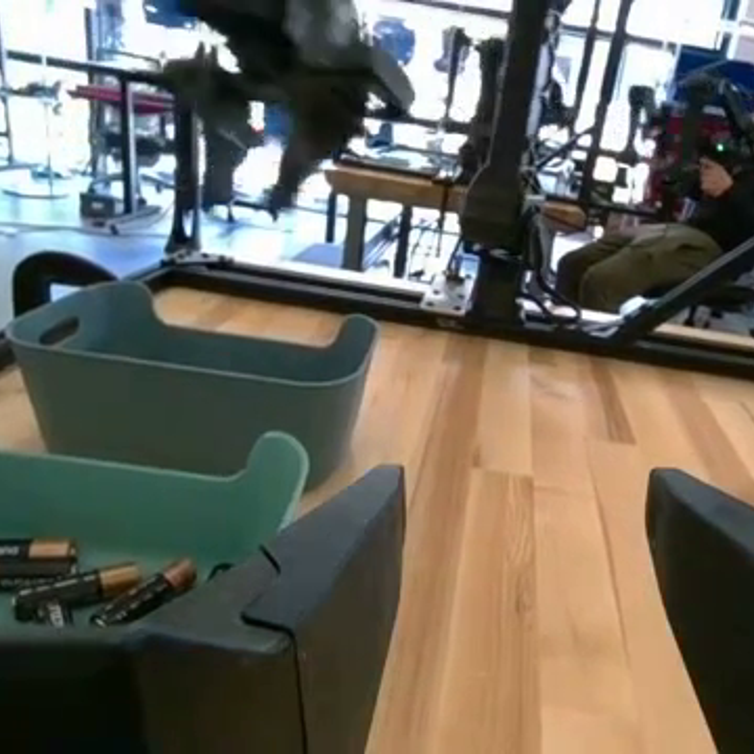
Input: how far till the fingertips are even with the Duracell battery at (91, 587)
Give it in centimetres. Number only.
Output: 15.3
Input: Should you shift left or right to be lined up with the Duracell battery at (91, 587)?
Output: left
